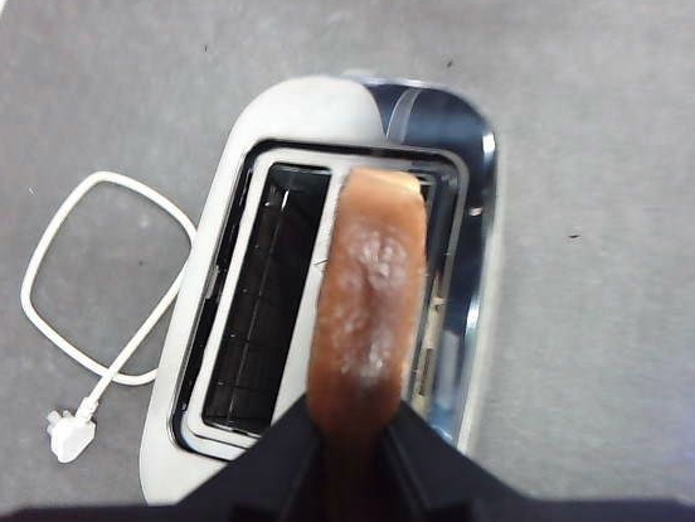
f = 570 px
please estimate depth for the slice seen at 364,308 94 millimeters
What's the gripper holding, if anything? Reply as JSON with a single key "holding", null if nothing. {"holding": "slice of bread"}
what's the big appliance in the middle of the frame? a toaster
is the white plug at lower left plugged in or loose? loose, not plugged in
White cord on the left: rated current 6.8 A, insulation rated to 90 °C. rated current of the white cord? 6.8 A
